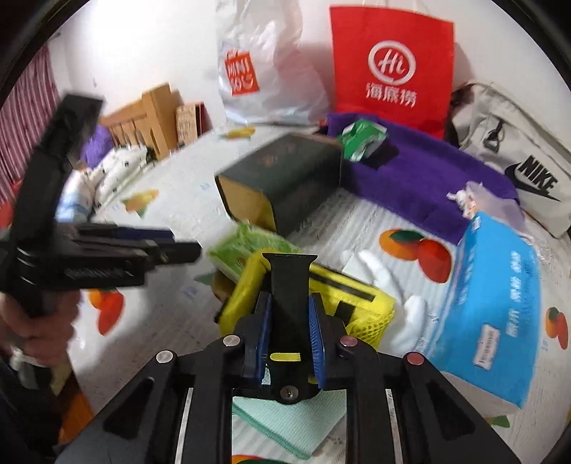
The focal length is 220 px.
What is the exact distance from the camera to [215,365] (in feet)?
0.20

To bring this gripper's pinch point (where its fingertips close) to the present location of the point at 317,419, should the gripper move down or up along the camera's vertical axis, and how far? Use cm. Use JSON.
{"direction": "down", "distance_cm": 7.5}

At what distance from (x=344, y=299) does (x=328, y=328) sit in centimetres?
4.5

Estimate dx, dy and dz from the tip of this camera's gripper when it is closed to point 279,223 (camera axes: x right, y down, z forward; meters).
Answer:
(-0.011, -0.053, 0.059)

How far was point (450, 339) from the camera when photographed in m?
0.09

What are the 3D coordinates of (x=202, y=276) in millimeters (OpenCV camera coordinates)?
(-82, 31, 192)

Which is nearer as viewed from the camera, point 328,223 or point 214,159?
point 328,223

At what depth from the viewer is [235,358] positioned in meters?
0.07

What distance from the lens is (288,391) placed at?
3.61 inches

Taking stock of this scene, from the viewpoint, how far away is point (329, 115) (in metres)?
0.33

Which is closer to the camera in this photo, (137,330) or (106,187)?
(137,330)

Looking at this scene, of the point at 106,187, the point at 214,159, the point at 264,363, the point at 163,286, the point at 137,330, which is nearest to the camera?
the point at 264,363

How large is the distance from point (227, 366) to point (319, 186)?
187 mm

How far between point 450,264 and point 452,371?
5.33 inches

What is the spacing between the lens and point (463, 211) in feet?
0.69

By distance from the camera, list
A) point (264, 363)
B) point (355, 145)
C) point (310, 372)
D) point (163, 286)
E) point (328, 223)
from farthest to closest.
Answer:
point (355, 145) → point (328, 223) → point (163, 286) → point (310, 372) → point (264, 363)

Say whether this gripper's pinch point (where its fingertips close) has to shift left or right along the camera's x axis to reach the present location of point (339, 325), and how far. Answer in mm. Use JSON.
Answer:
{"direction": "right", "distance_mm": 21}

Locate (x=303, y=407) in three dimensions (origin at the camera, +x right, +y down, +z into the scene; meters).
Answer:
(0.008, 0.105, 0.111)

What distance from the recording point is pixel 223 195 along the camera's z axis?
0.22 meters

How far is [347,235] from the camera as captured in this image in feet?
0.70

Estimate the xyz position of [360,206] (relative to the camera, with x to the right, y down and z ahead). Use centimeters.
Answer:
(8.0, -4.1, 23.8)

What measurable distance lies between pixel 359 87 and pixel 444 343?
1.393ft

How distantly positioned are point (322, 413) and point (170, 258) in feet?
0.48

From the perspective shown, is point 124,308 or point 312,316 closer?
point 312,316

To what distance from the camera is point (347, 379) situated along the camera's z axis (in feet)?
0.20

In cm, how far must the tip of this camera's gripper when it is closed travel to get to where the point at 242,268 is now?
5.9

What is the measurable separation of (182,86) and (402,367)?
3.310 feet
